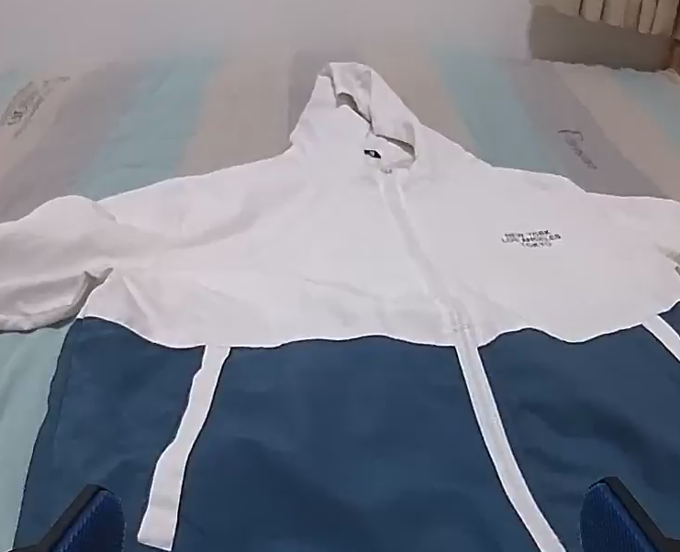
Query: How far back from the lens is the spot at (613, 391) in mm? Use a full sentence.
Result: The camera sees the spot at (613, 391) at a depth of 349 mm.
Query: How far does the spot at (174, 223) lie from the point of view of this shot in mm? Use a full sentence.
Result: The camera sees the spot at (174, 223) at a depth of 564 mm.
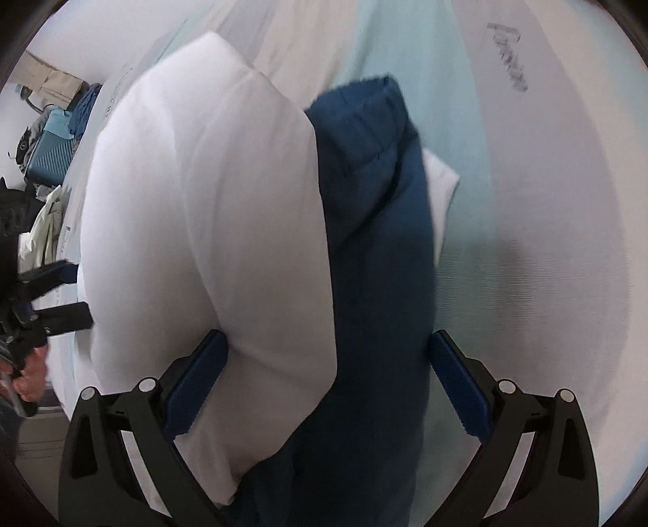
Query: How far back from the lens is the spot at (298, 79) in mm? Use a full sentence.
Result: The camera sees the spot at (298, 79) at a depth of 186 mm.
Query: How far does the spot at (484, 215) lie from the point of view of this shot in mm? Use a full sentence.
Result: The camera sees the spot at (484, 215) at a depth of 123 mm.
